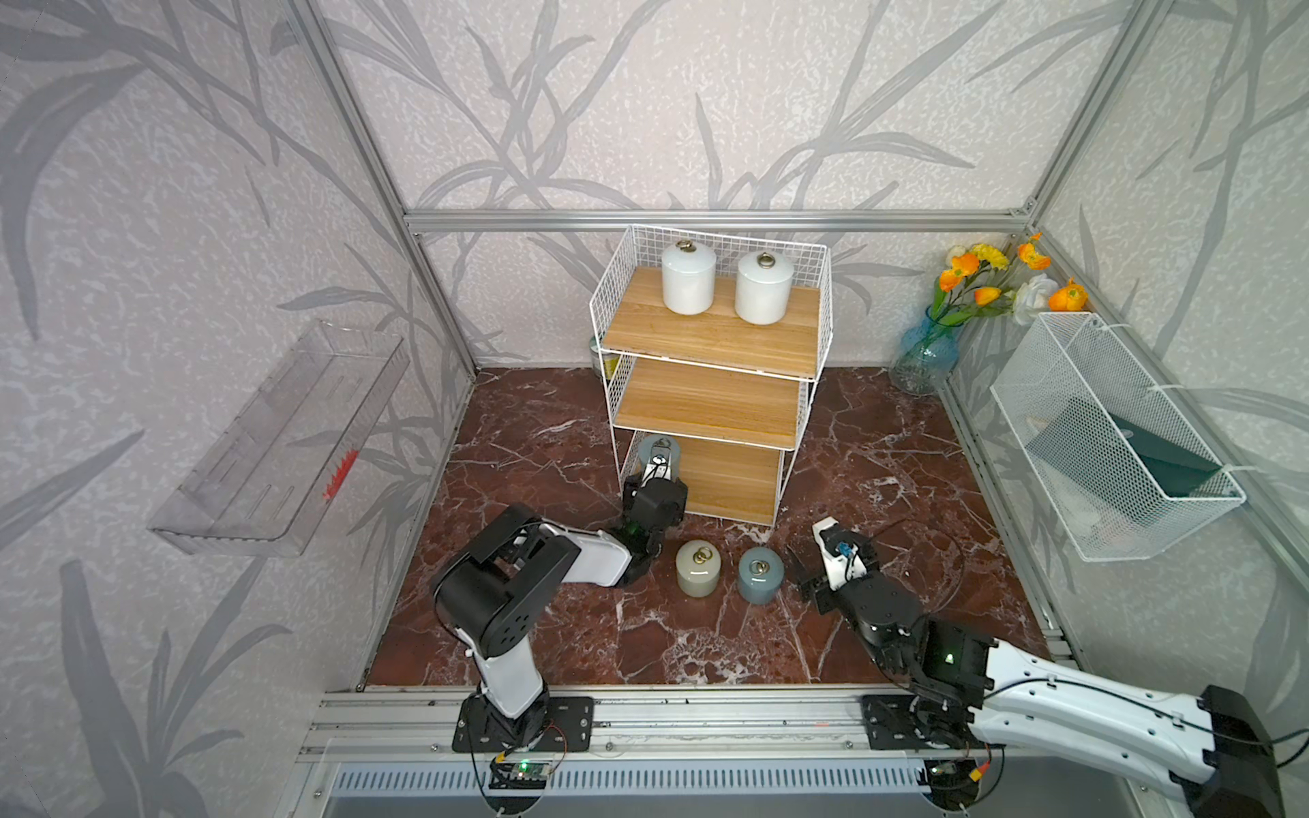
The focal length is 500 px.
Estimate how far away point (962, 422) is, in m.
1.171
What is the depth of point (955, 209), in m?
0.968
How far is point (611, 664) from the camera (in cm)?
80.9
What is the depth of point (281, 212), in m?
0.707
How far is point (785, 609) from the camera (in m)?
0.864
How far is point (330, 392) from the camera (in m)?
0.758
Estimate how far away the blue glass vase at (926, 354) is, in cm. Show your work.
Edge pixels: (907, 393), (946, 315)
True size ≈ 19.9 cm
Size in the image = sqrt((946 - 907)^2 + (393 - 315)^2) = 87 px
Depth = focal length * true size / size in the image = 500 * 19.9 / 87 = 114.4 cm
